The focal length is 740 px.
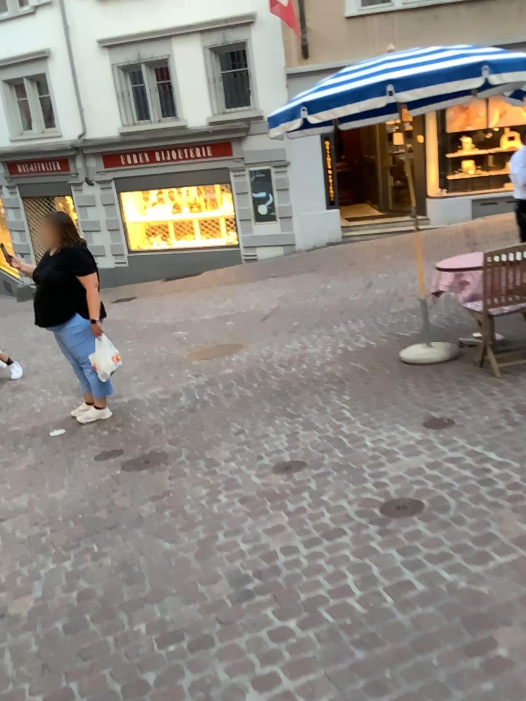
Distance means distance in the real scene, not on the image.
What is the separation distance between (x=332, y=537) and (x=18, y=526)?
1.80m

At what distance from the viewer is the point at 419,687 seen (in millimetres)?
2176

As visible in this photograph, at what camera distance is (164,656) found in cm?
257

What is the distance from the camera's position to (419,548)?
2990 millimetres

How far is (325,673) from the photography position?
2.32 m

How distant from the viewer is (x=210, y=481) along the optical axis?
4153 mm

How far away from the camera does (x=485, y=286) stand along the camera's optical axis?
4925mm

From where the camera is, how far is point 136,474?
449 cm

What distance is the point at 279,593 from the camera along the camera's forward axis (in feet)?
9.33

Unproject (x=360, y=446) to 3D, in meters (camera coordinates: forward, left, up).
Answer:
(4.28, -0.56, -0.55)

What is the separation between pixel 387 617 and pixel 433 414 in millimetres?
2152

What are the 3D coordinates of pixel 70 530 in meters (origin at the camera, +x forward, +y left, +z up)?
(3.82, 0.99, -0.92)

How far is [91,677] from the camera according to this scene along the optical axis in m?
2.54

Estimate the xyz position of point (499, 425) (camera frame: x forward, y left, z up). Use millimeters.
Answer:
(4188, -1336, -424)

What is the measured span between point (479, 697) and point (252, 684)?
2.25 feet

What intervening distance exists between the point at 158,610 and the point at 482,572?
1235 millimetres
